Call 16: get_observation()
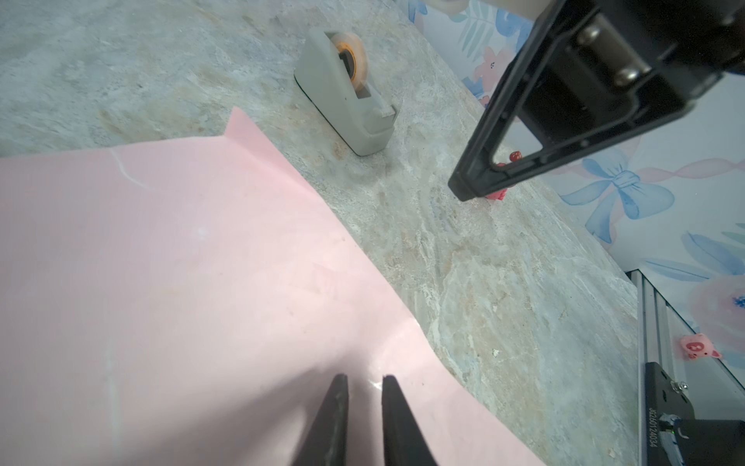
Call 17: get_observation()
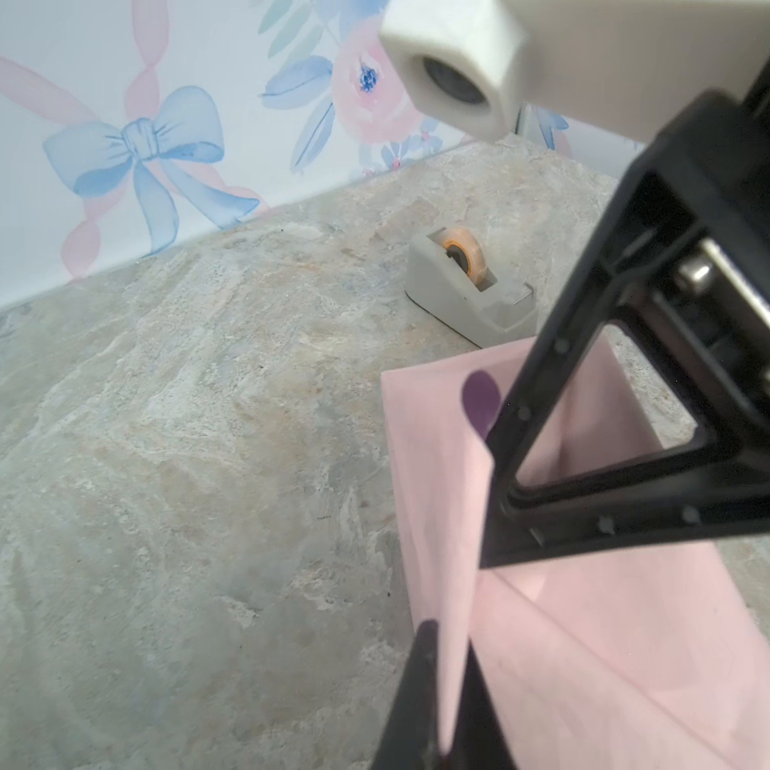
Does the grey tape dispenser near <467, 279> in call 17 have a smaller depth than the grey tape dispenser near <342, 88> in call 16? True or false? false
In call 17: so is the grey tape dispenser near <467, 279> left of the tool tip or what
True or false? false
